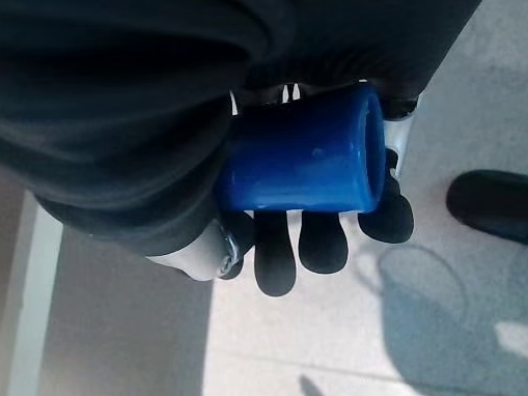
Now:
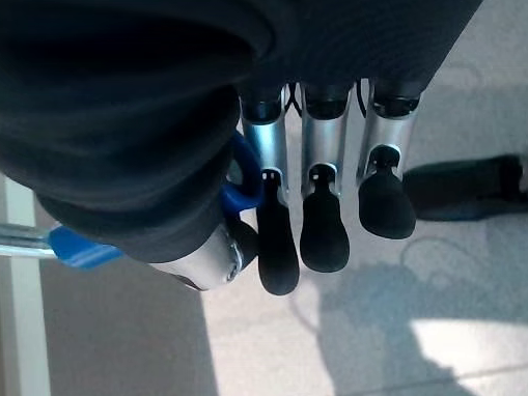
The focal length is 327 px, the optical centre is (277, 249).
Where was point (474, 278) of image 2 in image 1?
[501, 299]
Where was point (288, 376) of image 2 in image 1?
[281, 334]
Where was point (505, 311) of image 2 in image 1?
[519, 341]
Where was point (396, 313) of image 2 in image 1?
[409, 308]
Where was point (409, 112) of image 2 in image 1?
on the gripper
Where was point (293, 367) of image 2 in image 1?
[288, 326]
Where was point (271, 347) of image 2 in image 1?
[273, 301]
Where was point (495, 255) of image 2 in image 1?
out of view
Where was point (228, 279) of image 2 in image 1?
on the gripper
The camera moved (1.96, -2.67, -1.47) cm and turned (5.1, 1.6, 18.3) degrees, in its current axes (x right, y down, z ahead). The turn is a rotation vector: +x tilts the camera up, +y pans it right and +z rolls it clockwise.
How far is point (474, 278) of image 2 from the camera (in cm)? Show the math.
Same point in image 1: (501, 299)
Lens distortion: small
Corrected for the turn = (501, 299) rotated by (-5.1, -1.6, -18.3) degrees = (498, 256)
Disparity in x = 498 - 474 = 24 px
Pixels from centre = 498 - 277 = 221 px
Depth = (focal length * move right - pixels from centre * move ahead) / disparity = (327 * 1.96 - 221 * (-1.47)) / 24 = (640.92 - (-324.87)) / 24 = 965.79 / 24 = 40.2 cm
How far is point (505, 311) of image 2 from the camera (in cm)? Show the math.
Same point in image 1: (519, 341)
Lens distortion: small
Corrected for the turn = (519, 341) rotated by (-5.1, -1.6, -18.3) degrees = (531, 290)
Disparity in x = 531 - 505 = 26 px
Pixels from centre = 531 - 277 = 254 px
Depth = (focal length * move right - pixels from centre * move ahead) / disparity = (327 * 1.96 - 254 * (-1.47)) / 26 = (640.92 - (-373.38)) / 26 = 1014.3 / 26 = 39.0 cm
